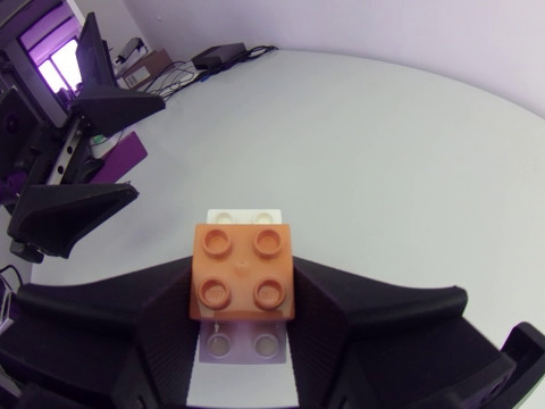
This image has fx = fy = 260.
The depth of the surface at 225,225 is 0.089 m.
The depth of the surface at 293,89 is 0.525 m.
The depth of the surface at 410,75 is 0.424 m.
The depth of the surface at 126,174 is 0.536 m.
The depth of the surface at 57,52 is 2.332 m.
The depth of the surface at 55,47 is 2.281 m.
The distance from the camera to the surface at 142,159 is 0.551 m.
The vector from the surface at 57,52 to the surface at 126,174 has a length of 4.001 m.
